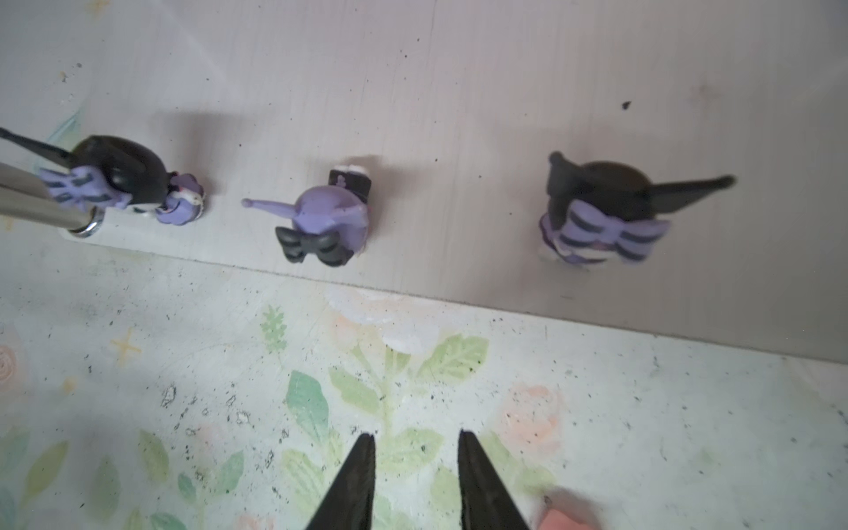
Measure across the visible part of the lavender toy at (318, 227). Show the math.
Physical size ≈ 3.4 cm
Endpoints: (305, 191), (332, 266)
Apparent size = sqrt((332 - 305)^2 + (266 - 191)^2) = 80 px
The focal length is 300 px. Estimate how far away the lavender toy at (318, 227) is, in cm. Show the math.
Distance from the camera = focal length * physical size / apparent size = 300 * 3.4 / 80 = 12.8 cm
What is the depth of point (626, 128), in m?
0.146
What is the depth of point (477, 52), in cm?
16.2
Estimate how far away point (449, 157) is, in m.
0.159
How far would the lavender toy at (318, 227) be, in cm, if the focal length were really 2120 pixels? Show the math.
Distance from the camera = focal length * physical size / apparent size = 2120 * 3.4 / 80 = 90.1 cm
